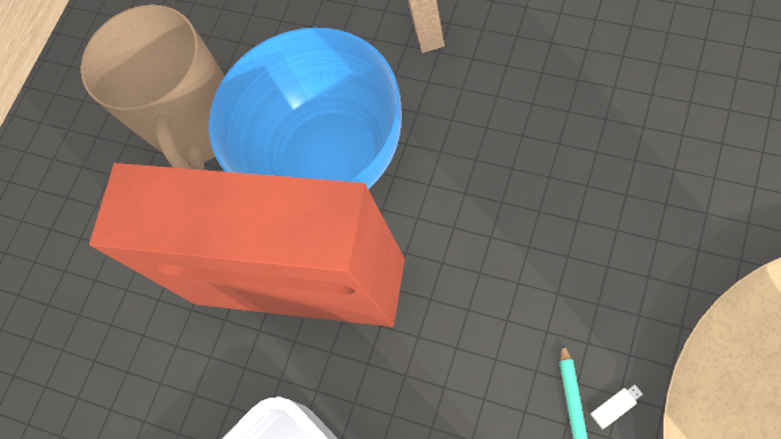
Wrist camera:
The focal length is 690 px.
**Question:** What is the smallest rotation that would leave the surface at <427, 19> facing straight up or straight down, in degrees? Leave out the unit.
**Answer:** 90

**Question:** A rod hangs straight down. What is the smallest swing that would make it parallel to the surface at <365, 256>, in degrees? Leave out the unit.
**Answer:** 0

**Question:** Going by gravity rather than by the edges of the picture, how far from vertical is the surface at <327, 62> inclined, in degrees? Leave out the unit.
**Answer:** 21

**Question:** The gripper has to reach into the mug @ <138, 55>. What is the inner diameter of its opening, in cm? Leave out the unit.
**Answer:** 8.3

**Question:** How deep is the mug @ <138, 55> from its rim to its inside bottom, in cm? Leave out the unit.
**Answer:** 9.1

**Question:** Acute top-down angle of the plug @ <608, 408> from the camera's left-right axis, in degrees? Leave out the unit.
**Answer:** 34

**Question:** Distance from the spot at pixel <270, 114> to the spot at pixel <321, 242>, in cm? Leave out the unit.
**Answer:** 20.4

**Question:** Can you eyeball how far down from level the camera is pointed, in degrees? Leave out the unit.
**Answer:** 66

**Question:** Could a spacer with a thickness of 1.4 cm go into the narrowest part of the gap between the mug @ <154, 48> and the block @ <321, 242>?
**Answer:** Yes

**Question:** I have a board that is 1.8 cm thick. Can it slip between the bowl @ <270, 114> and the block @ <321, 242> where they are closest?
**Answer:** No

